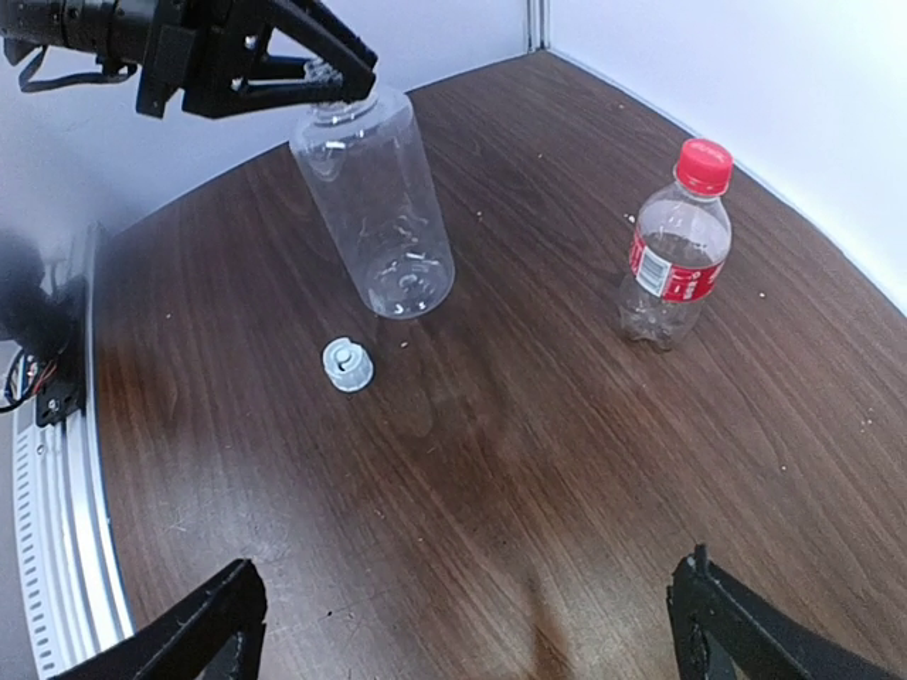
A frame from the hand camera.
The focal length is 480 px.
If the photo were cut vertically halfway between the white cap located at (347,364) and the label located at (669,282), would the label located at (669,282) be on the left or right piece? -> right
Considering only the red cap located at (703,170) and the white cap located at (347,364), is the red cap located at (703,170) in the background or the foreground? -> the foreground
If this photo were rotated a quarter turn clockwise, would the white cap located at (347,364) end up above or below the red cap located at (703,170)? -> above
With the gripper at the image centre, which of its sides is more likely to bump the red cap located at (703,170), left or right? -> right
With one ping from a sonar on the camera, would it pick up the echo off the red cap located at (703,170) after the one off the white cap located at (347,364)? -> no
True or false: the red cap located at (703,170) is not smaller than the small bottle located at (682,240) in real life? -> false
